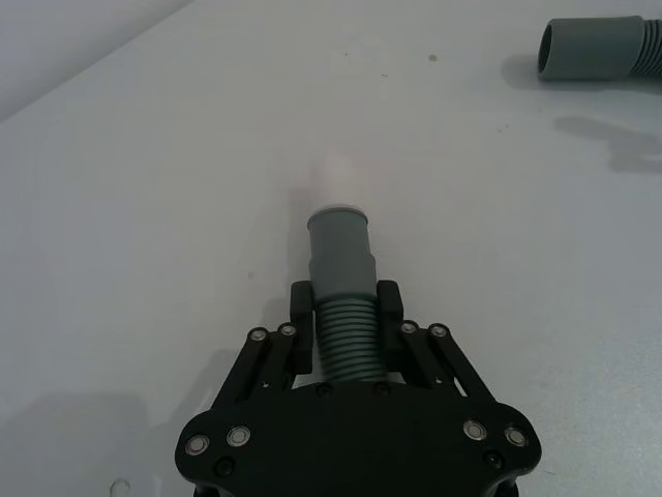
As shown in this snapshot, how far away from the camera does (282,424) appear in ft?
0.324

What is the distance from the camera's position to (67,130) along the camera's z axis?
0.813ft

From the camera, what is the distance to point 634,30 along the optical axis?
0.665ft

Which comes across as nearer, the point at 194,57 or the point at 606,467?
the point at 606,467

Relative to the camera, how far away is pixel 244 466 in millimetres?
90

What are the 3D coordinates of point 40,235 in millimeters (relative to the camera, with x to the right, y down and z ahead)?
(-149, -8, 208)

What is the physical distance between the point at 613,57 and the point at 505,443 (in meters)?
0.215

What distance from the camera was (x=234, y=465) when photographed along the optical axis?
0.299 ft

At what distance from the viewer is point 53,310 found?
0.608 ft

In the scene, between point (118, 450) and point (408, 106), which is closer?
point (118, 450)

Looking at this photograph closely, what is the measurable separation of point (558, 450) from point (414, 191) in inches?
4.85

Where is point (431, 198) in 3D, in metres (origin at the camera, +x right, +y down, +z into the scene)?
(0.050, -0.025, 0.199)

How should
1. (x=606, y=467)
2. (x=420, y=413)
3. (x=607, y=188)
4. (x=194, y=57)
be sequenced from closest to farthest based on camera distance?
(x=420, y=413)
(x=606, y=467)
(x=607, y=188)
(x=194, y=57)

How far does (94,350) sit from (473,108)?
0.226 meters

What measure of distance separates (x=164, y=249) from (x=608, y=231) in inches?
8.25

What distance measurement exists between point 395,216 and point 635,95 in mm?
160

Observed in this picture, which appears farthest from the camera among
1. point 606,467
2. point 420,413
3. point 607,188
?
point 607,188

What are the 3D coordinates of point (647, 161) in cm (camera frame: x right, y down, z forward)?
(16.0, -4.5, 20.4)

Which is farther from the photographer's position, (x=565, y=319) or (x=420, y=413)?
(x=565, y=319)

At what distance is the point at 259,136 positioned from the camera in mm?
232

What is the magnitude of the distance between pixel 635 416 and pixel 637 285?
56mm

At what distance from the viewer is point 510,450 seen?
0.092 m

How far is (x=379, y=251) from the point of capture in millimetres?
187
